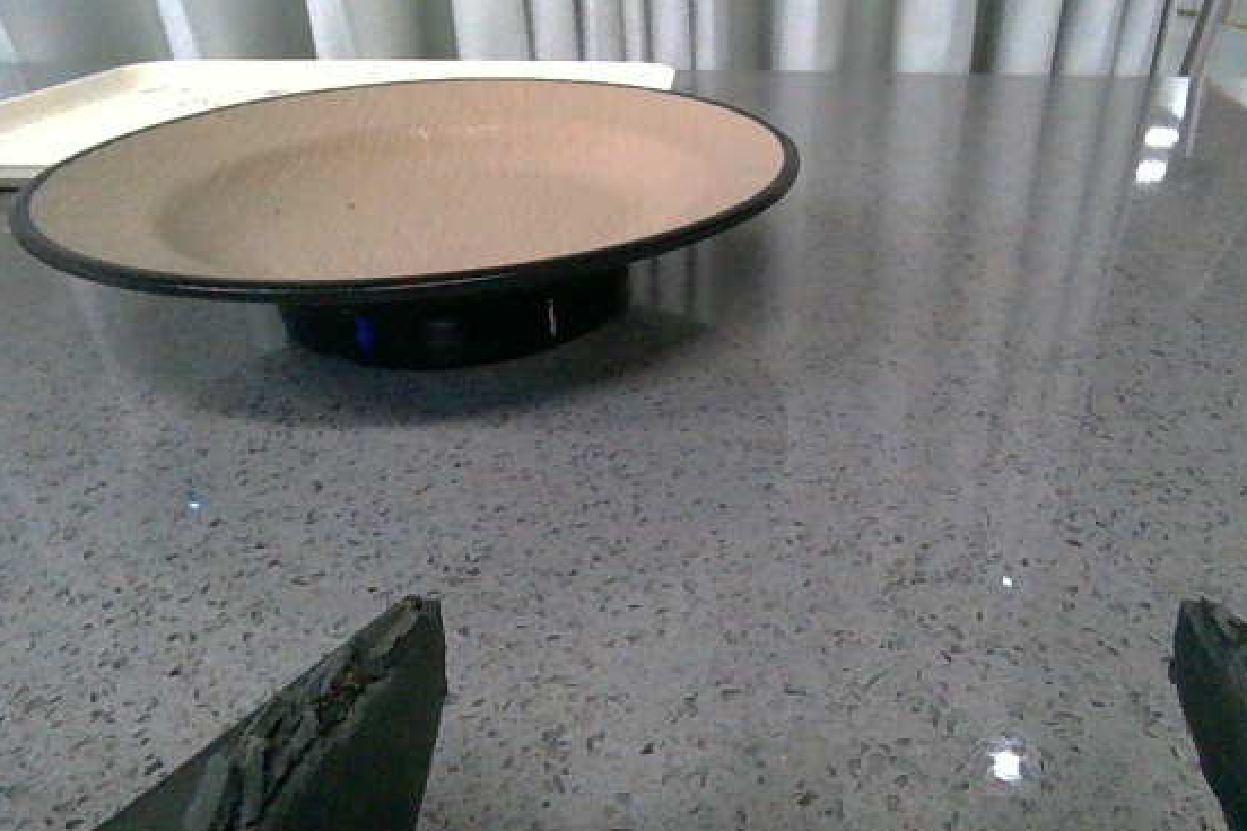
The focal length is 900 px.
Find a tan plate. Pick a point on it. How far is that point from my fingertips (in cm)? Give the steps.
Where the fingertips would meet: at (787, 626), depth ≈ 10.0 cm
Tan plate: at (448, 186), depth ≈ 33.3 cm
Forward = object depth − fingertip depth = 33.3 − 10.0 = 23.3 cm
Right of the fingertips ≈ -10.7 cm
Down from the fingertips ≈ -11.1 cm
Distance = √(forward² + right² + down²) = √(23.3² + (-10.7)² + (-11.1)²) = 27.9 cm
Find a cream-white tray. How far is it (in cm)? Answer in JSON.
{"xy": [46, 125], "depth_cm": 49.9}
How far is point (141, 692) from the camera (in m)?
0.150
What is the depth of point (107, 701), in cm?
14.8
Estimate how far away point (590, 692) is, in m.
0.151
